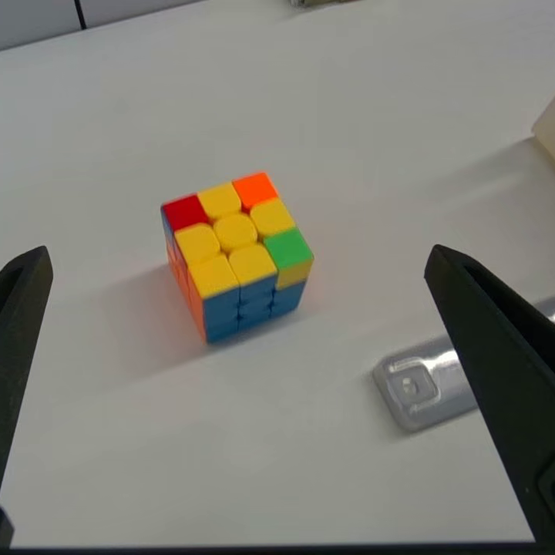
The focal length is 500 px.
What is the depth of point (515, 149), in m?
0.33
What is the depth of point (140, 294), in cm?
28.2
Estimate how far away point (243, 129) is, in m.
0.34
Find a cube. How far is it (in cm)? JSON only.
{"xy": [240, 257], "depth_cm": 22.5}
